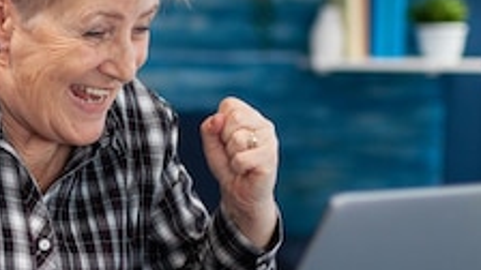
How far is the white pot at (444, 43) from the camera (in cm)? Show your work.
Edges: (414, 33), (467, 33)
Real size ≈ 16.1 cm
Size in the image = 467 - 414 = 53 px
Focal length ≈ 1690 px
Distance = focal length · real size / size in the image = 1690 · 16.1 / 53 = 513.4 cm
